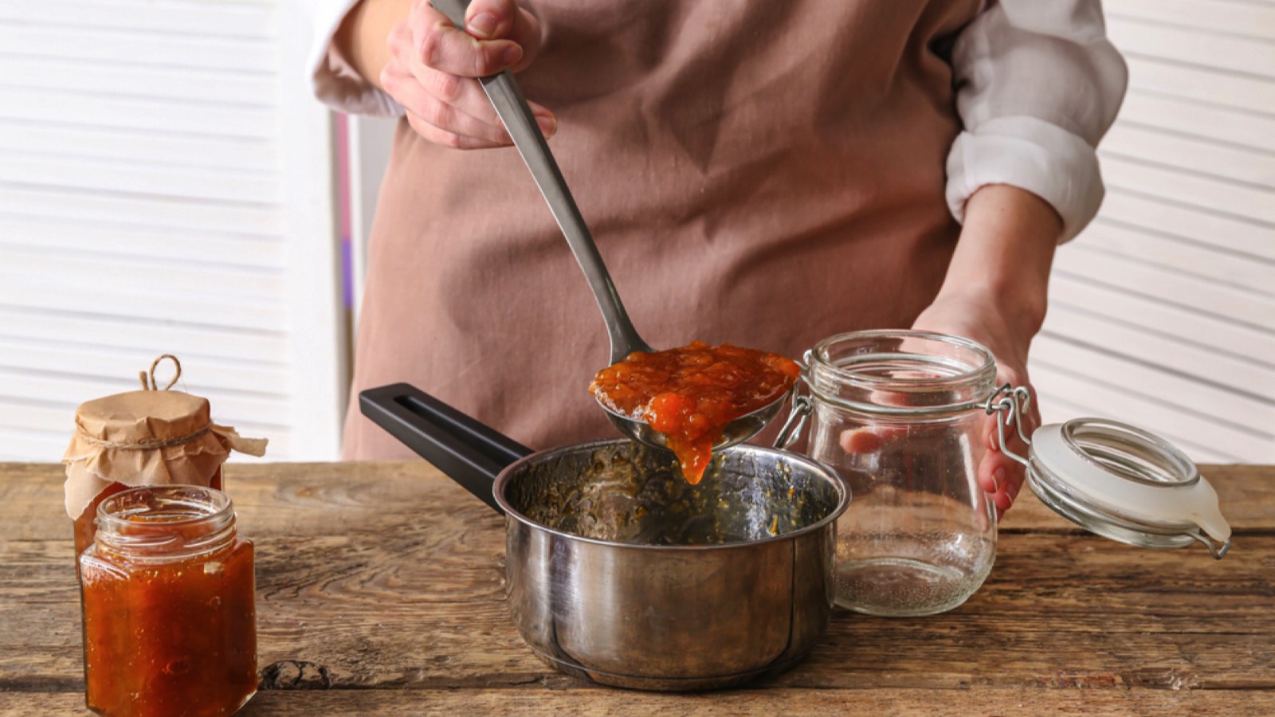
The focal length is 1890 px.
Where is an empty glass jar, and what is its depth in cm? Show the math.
Pixel: (905, 466)
Edges: (890, 331), (921, 614)
Size in pixels = sqrt((921 - 890)**2 + (614 - 331)**2) = 285 px
Physical size ~ 14.6 cm
Distance = focal length * physical size / size in pixels = 1890 * 14.6 / 285 = 96.8 cm
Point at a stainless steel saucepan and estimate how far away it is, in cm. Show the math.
Pixel: (643, 549)
Edges: (360, 403), (830, 614)
Size in pixels = sqrt((830 - 360)**2 + (614 - 403)**2) = 515 px
Physical size ~ 24.0 cm
Distance = focal length * physical size / size in pixels = 1890 * 24.0 / 515 = 88.1 cm
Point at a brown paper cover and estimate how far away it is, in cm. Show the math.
Pixel: (147, 444)
Edges: (63, 457), (264, 439)
Size in pixels = sqrt((264 - 63)**2 + (457 - 439)**2) = 202 px
Physical size ~ 9.9 cm
Distance = focal length * physical size / size in pixels = 1890 * 9.9 / 202 = 92.6 cm
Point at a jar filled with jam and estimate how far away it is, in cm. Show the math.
Pixel: (169, 605)
Edges: (166, 485), (171, 712)
Size in pixels = sqrt((171 - 166)**2 + (712 - 485)**2) = 227 px
Physical size ~ 10.2 cm
Distance = focal length * physical size / size in pixels = 1890 * 10.2 / 227 = 84.9 cm
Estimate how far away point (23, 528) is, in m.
1.057
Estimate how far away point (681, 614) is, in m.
0.848
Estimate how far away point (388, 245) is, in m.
1.257
